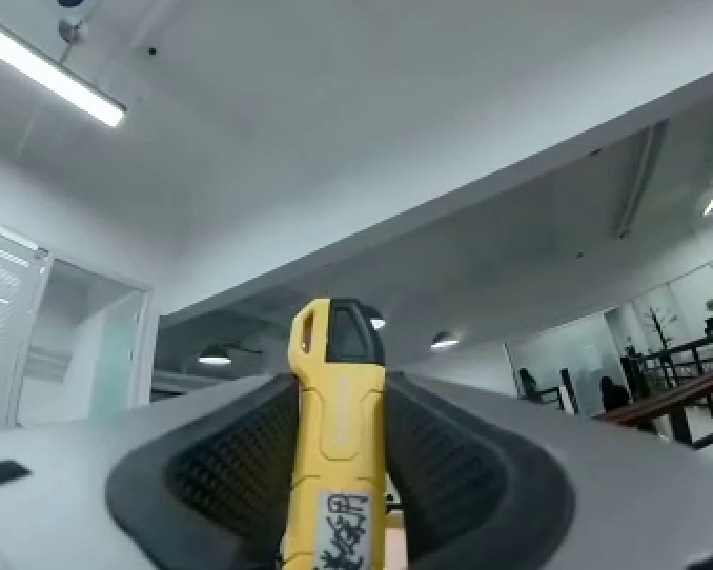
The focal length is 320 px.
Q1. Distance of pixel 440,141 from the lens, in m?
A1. Roughly 1.693 m from the viewpoint.

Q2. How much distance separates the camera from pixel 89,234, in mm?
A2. 2477 mm.

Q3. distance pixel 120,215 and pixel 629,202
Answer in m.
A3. Looks like 7.574 m.

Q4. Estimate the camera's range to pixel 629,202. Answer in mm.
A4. Looks like 4589 mm.

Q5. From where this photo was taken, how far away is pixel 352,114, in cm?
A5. Close to 220.0 cm.

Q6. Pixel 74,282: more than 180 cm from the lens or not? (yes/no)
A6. yes

